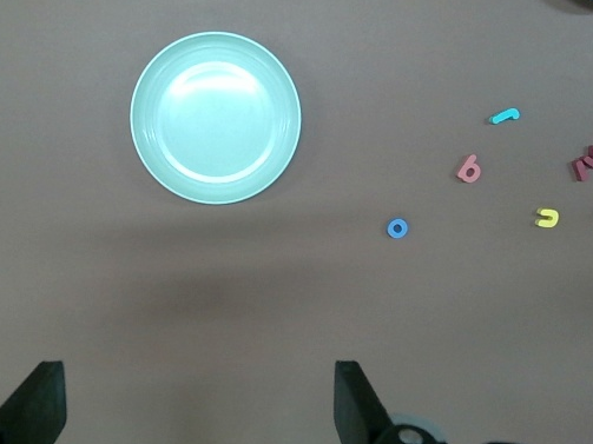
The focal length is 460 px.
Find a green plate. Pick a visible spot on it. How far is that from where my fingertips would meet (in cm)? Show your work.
Where the fingertips would meet: at (201, 371), depth ≈ 16.4 cm
Green plate: at (216, 119), depth ≈ 54.2 cm
Forward = object depth − fingertip depth = 54.2 − 16.4 = 37.8 cm
Right of the fingertips ≈ -0.6 cm
Down from the fingertips ≈ -15.6 cm
Total distance = √(forward² + right² + down²) = √(37.8² + (-0.6)² + (-15.6)²) = 40.9 cm
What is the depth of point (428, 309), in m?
0.595
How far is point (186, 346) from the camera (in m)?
0.598
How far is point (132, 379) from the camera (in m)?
0.605
